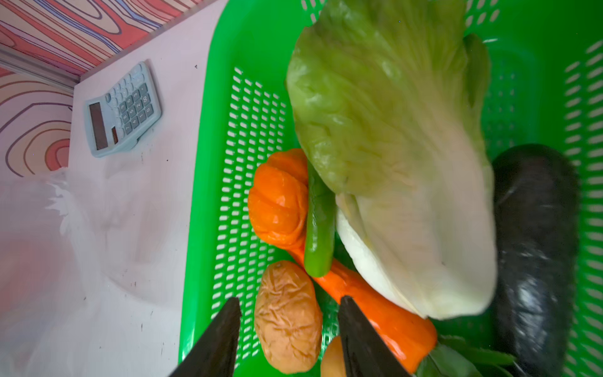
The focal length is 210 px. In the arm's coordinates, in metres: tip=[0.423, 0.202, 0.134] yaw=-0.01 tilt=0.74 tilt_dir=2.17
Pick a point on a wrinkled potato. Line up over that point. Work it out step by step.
Wrinkled potato: pixel (286, 333)
Where the gripper would land: (331, 269)
Offset right in the picture ≈ -0.037 m
Offset up in the picture ≈ -0.047 m
Picture right, in the arm's axes = (cos(yaw), sin(yaw)) = (cos(-0.01), sin(-0.01)) = (1.000, -0.010)
Picture up, in the arm's axes = (-sin(yaw), cos(yaw)) = (0.010, 1.000)
Move = offset right * picture right + offset up * picture up = -0.037 * (1.000, -0.010) + (-0.047) * (0.010, 1.000) = (-0.037, -0.047) m
Target = tip + move = (0.423, 0.202) + (-0.037, -0.047) = (0.386, 0.155) m
Length of the move = sqrt((-0.037)^2 + (-0.047)^2) = 0.060 m
Already lined up (within 0.02 m)? 0.060 >= 0.02, so no
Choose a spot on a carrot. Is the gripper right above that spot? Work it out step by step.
Carrot: pixel (375, 310)
Where the gripper would land: (331, 269)
Offset right in the picture ≈ 0.028 m
Offset up in the picture ≈ -0.027 m
Picture right, in the arm's axes = (cos(yaw), sin(yaw)) = (cos(-0.01), sin(-0.01)) = (1.000, -0.010)
Picture up, in the arm's axes = (-sin(yaw), cos(yaw)) = (0.010, 1.000)
Move = offset right * picture right + offset up * picture up = 0.028 * (1.000, -0.010) + (-0.027) * (0.010, 1.000) = (0.028, -0.027) m
Target = tip + move = (0.423, 0.202) + (0.028, -0.027) = (0.451, 0.175) m
Length of the move = sqrt(0.028^2 + (-0.027)^2) = 0.039 m
Lined up (within 0.02 m)? 0.039 >= 0.02, so no
